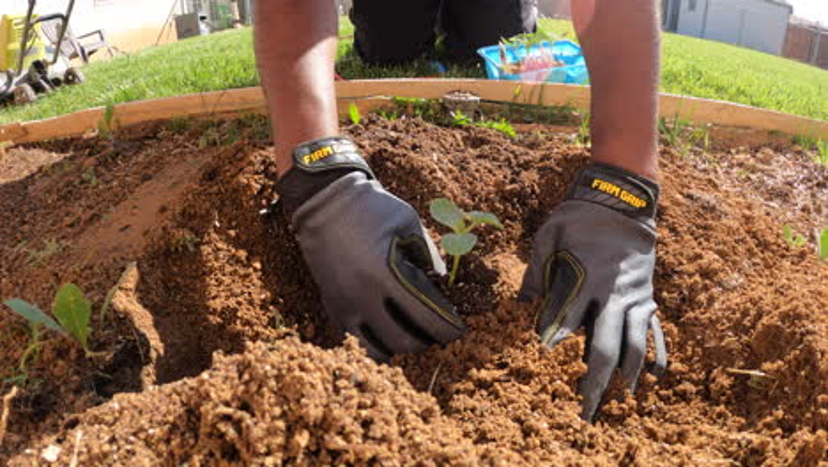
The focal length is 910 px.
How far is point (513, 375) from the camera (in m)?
0.689
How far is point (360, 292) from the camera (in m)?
0.765
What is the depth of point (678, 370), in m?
0.734
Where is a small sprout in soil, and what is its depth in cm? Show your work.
Pixel: (459, 229)
Opposite edges: (453, 202), (453, 283)
Size in the image = 283 − 202 = 81 px
True size ≈ 7.1 cm
Depth = focal length × true size ÷ size in the image = 910 × 7.1 ÷ 81 = 79.8 cm
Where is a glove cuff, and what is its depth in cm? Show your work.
Pixel: (319, 170)
Opposite edges: (278, 193), (356, 147)
Size in the image = √((356 − 278)² + (193 − 147)²) = 91 px
True size ≈ 8.2 cm
Depth = focal length × true size ÷ size in the image = 910 × 8.2 ÷ 91 = 82.0 cm
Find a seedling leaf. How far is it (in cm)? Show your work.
Pixel: (73, 312)
Opposite edges: (64, 283), (85, 349)
Size in the image = √((85 − 64)² + (349 − 283)²) = 69 px
True size ≈ 5.4 cm
Depth = focal length × true size ÷ size in the image = 910 × 5.4 ÷ 69 = 71.2 cm
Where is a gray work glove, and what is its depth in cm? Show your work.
Pixel: (600, 276)
Opposite edges: (593, 416), (597, 163)
Size in the image = √((597 − 593)² + (416 − 163)²) = 253 px
True size ≈ 21.7 cm
Depth = focal length × true size ÷ size in the image = 910 × 21.7 ÷ 253 = 78.1 cm
